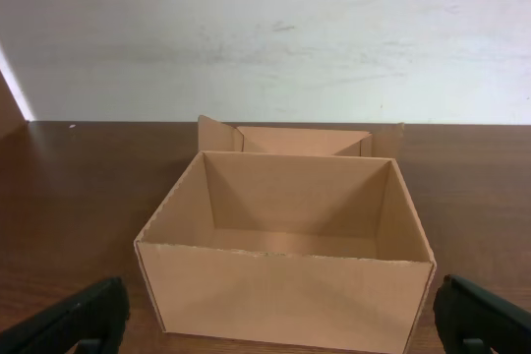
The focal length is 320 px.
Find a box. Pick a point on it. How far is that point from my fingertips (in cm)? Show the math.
Where the fingertips would meet: pixel (283, 291), depth: about 9.5 cm
Box: pixel (263, 280), depth: about 21.6 cm
Forward = object depth - fingertip depth = 21.6 - 9.5 = 12.1 cm
Right of the fingertips: about -1.5 cm
Down from the fingertips: about 3.6 cm
Straight-line distance = sqrt(forward^2 + right^2 + down^2) = sqrt(12.1^2 + (-1.5)^2 + 3.6^2) = 12.7 cm
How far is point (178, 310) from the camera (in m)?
0.246
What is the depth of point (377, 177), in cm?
31.4
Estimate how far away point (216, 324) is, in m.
0.251
